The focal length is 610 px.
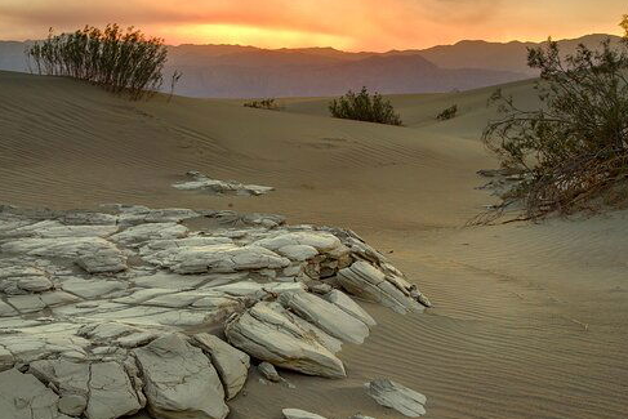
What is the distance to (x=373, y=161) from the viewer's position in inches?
631

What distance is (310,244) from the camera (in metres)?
5.62

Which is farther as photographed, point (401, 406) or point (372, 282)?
point (372, 282)

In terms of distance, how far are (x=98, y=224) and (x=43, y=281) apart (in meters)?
2.26

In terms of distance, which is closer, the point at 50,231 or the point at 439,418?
the point at 439,418

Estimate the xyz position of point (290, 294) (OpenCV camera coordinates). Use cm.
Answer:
(-17, 62, 444)

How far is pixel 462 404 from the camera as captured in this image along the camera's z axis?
364 cm

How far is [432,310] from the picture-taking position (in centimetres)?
548

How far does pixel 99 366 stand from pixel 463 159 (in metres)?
16.1

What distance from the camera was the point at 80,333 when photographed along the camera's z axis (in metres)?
3.38

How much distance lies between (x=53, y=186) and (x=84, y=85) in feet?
25.3

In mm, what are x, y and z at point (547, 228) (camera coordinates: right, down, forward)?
(3496, 288, 9144)

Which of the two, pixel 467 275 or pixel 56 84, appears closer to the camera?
pixel 467 275

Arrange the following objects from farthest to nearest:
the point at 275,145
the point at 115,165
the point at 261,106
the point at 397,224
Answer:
1. the point at 261,106
2. the point at 275,145
3. the point at 115,165
4. the point at 397,224

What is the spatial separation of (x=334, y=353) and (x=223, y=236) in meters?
2.37

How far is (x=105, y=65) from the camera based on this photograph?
56.9ft

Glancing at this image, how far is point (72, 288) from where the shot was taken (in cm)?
438

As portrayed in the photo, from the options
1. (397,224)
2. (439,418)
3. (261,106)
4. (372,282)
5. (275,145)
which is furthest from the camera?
(261,106)

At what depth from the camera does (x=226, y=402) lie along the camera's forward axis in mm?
3134

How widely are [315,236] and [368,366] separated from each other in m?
2.08

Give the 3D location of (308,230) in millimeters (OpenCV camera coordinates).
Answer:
(-56, 220, 6545)

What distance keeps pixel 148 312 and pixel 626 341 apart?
3.67m

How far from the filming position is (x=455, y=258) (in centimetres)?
795
